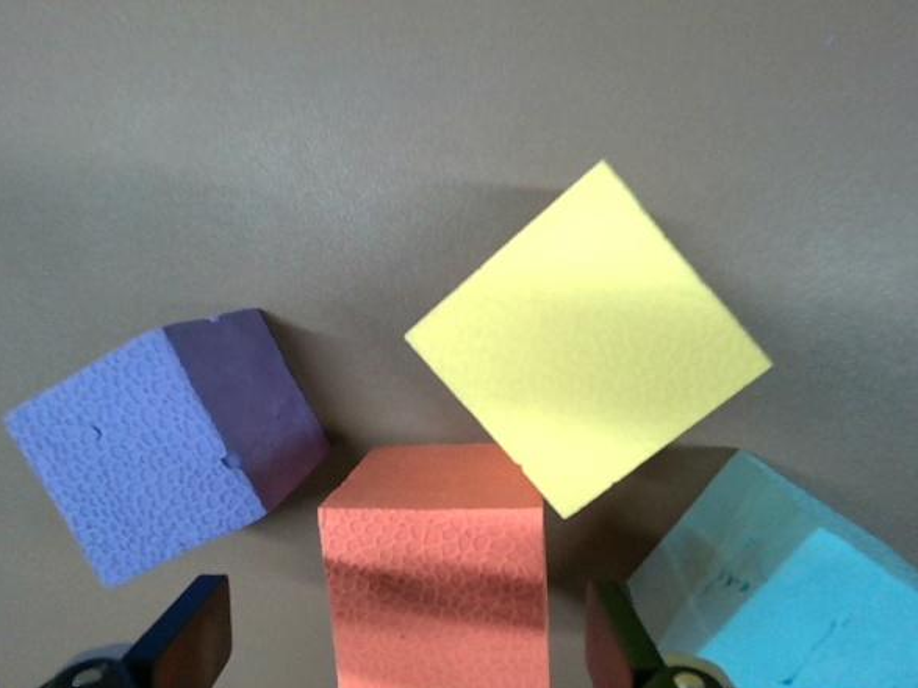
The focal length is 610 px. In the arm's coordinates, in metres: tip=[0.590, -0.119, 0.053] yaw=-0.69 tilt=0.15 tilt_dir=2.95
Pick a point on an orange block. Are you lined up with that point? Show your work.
Orange block: at (433, 527)
Where the gripper would land: (409, 611)
Error right in the picture ≈ 0.007 m
Error up in the picture ≈ 0.026 m
Picture right, in the arm's axes = (cos(yaw), sin(yaw)) = (cos(-0.69), sin(-0.69)) = (0.771, -0.637)
Picture up, in the arm's axes = (-sin(yaw), cos(yaw)) = (0.637, 0.771)
Move = error right · picture right + error up · picture up = 0.007 · (0.771, -0.637) + 0.026 · (0.637, 0.771) = (0.022, 0.016) m
Target = tip + move = (0.590, -0.119) + (0.022, 0.016) = (0.612, -0.103) m
Length of the move = √(0.022² + 0.016²) = 0.027 m
Lined up (within 0.02 m)? 0.027 ≥ 0.02, so no
